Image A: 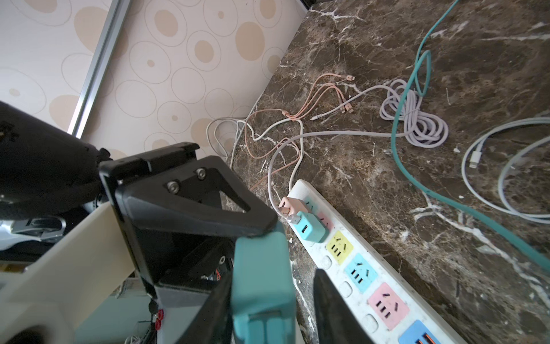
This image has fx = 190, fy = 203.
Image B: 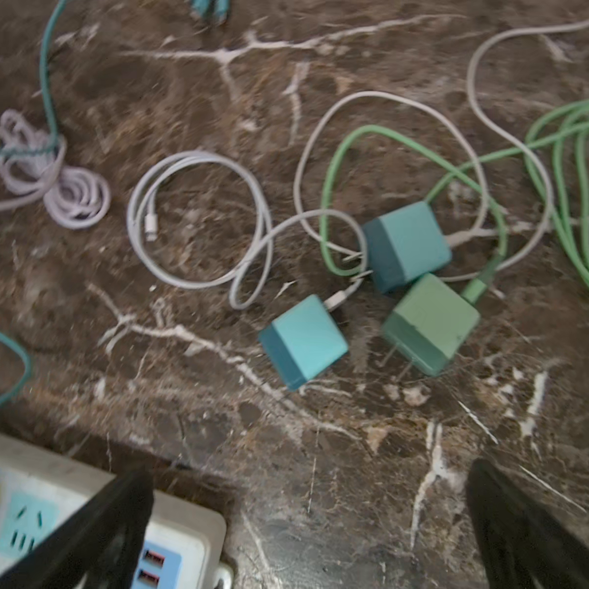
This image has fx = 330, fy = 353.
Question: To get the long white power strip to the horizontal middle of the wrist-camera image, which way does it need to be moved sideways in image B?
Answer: right

